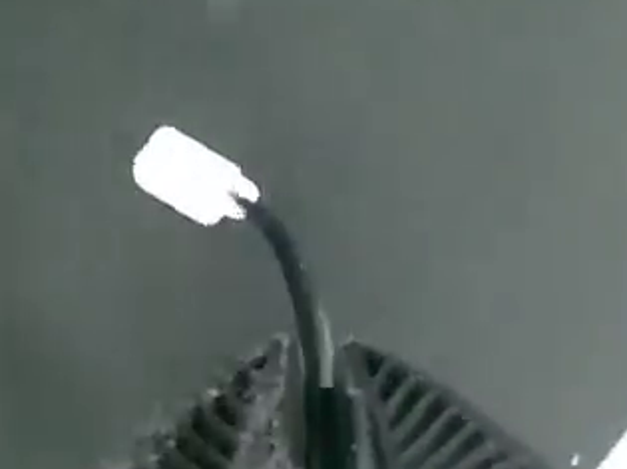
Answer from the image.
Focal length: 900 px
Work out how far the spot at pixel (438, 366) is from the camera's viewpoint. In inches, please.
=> roughly 17 in
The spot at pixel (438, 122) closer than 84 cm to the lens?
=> yes
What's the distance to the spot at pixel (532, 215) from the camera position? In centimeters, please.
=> roughly 45 cm
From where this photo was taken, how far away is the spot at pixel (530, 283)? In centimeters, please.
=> roughly 46 cm
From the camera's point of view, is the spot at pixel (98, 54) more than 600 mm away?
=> no
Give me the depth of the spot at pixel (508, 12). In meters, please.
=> roughly 0.41 m
